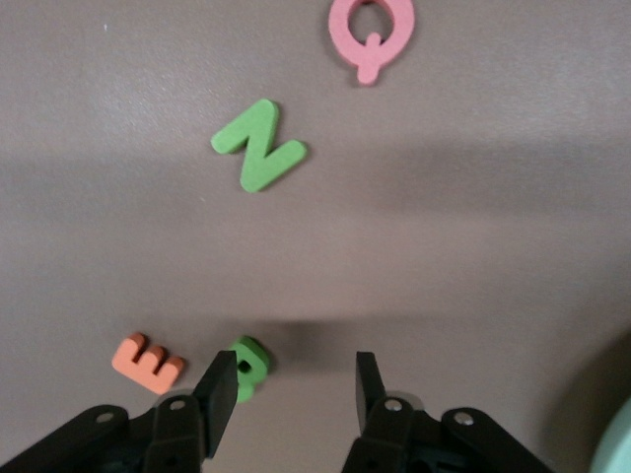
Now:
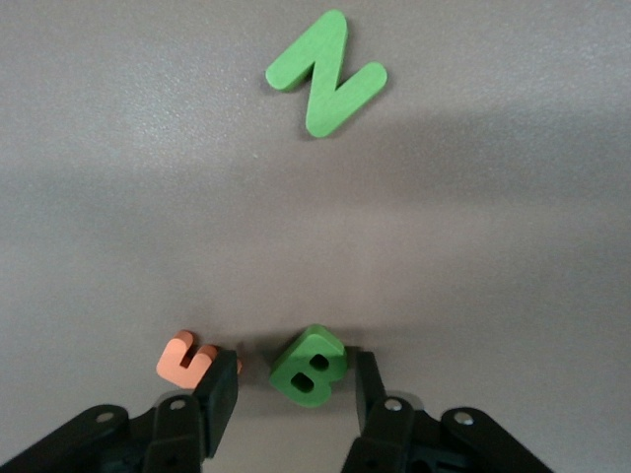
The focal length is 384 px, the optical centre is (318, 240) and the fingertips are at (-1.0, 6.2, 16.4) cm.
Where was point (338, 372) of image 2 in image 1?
[259, 375]
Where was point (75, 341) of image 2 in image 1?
[46, 335]
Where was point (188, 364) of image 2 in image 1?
[139, 361]
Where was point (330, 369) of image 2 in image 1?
[253, 372]
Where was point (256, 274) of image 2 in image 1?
[200, 291]
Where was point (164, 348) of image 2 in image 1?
[118, 346]
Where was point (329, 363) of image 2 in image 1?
[252, 367]
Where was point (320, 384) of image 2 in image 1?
[244, 384]
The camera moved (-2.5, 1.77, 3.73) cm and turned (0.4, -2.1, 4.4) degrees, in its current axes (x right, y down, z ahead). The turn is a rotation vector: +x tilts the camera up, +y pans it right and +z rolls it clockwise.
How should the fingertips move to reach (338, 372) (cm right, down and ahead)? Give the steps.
In image 1: (259, 375)
Lens distortion: small
Without the rotation = (259, 375) rotated by (-0.4, 2.1, -4.4) degrees = (284, 381)
Shift in x = 284 − 338 = -54 px
Pixels from centre = 284 − 318 = -34 px
Depth = (focal length × move right − pixels from centre × move ahead) ÷ shift = (384 × (-2.5) − (-34) × 3.73) ÷ (-54) = (-960 − (-126.82)) ÷ (-54) = -833.18 ÷ (-54) = 15.4 cm
Right of the camera = (x − centre x) × depth ÷ focal length = (338 − 318) × 15.4 ÷ 384 = 0.8 cm
Down from the camera = (y − centre y) × depth ÷ focal length = (372 − 240) × 15.4 ÷ 384 = 5.3 cm
Offset = (right, down, depth) − fingertips = (0.8, 5.3, 15.4) − (-1.0, 6.2, 16.4) = (1.8, -0.9, -1.0) cm
Is that point where the fingertips would close? yes
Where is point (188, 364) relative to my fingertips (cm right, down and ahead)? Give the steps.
In image 1: (139, 361)
Lens distortion: small
Without the rotation = (139, 361) rotated by (-0.4, 2.1, -4.4) degrees = (165, 375)
Shift in x = 165 − 188 = -23 px
Pixels from centre = 165 − 318 = -153 px
Depth = (focal length × move right − pixels from centre × move ahead) ÷ shift = (384 × (-2.5) − (-153) × 3.73) ÷ (-23) = (-960 − (-570.69)) ÷ (-23) = -389.31 ÷ (-23) = 16.9 cm
Right of the camera = (x − centre x) × depth ÷ focal length = (188 − 318) × 16.9 ÷ 384 = -5.7 cm
Down from the camera = (y − centre y) × depth ÷ focal length = (364 − 240) × 16.9 ÷ 384 = 5.5 cm
Offset = (right, down, depth) − fingertips = (-5.7, 5.5, 16.9) − (-1.0, 6.2, 16.4) = (-4.7, -0.7, 0.5) cm
Is that point where the fingertips would close? maybe
